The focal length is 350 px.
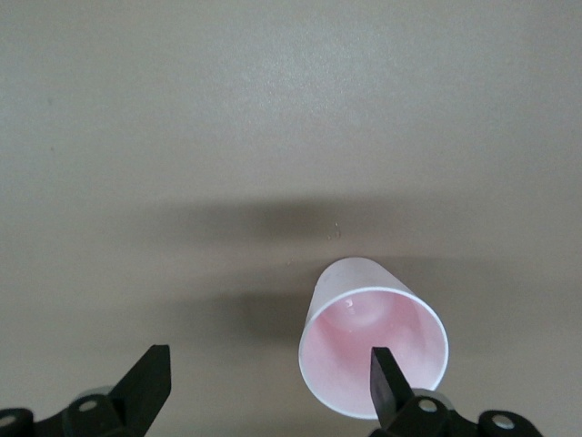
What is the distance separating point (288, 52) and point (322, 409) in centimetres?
26.4

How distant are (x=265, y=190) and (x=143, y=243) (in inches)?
3.79

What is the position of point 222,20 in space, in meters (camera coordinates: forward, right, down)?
(0.216, -0.044, -0.125)

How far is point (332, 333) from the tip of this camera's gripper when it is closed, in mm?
94

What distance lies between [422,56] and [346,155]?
0.076 meters

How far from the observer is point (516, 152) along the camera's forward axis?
0.230 metres

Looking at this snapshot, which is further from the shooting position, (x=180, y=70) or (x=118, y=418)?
(x=180, y=70)

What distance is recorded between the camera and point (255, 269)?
0.833 feet

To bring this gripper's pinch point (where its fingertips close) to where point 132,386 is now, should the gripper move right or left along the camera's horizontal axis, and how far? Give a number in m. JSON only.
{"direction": "left", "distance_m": 0.044}

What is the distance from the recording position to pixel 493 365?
267 millimetres

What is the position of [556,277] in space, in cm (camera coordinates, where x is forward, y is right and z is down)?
(24.9, 18.7, 3.9)

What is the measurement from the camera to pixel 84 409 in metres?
0.102

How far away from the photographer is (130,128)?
0.233 m

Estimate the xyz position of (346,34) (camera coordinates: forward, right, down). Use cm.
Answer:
(21.6, 3.3, -11.6)

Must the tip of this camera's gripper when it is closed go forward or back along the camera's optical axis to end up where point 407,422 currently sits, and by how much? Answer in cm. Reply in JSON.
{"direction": "back", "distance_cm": 6.8}

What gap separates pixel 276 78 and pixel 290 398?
23.7cm

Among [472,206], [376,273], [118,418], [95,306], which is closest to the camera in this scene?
[118,418]

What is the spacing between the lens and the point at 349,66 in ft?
0.724

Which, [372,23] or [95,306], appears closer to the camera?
[372,23]

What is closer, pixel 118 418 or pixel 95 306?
pixel 118 418

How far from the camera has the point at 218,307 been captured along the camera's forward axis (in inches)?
10.31

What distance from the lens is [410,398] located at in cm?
11.2

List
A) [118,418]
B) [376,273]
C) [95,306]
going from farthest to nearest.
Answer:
[95,306]
[376,273]
[118,418]

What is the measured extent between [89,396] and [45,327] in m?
0.209

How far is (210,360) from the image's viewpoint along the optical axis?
0.893 ft

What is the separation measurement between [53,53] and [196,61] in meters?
0.093

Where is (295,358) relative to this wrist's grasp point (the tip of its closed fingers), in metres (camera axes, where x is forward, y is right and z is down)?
(0.106, 0.011, 0.042)
